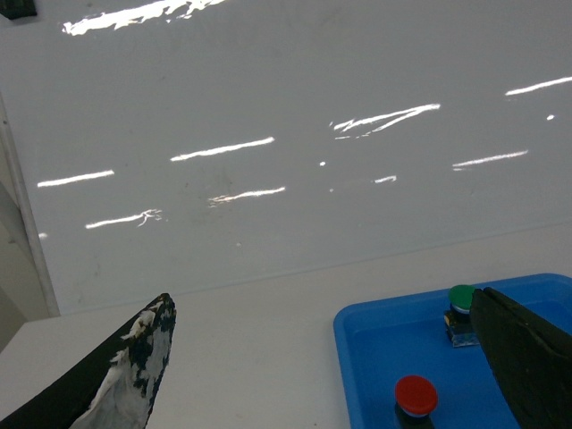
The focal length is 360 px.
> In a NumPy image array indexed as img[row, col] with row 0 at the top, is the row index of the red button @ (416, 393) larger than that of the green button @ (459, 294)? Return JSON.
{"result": "yes"}
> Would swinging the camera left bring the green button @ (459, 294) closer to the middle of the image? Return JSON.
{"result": "no"}
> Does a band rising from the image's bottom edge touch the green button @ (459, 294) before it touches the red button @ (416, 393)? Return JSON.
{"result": "no"}
